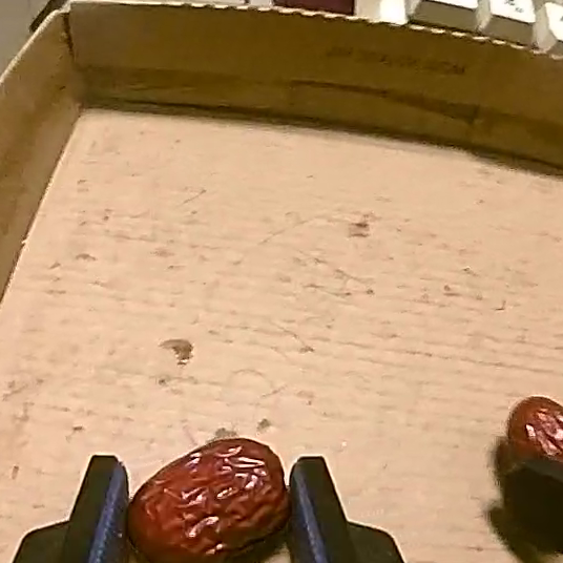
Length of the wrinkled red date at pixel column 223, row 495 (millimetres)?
It's 31 millimetres long.

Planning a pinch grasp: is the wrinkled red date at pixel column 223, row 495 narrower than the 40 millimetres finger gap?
yep

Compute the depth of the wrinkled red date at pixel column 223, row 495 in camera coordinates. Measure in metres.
Roughly 0.11 metres from the viewpoint.

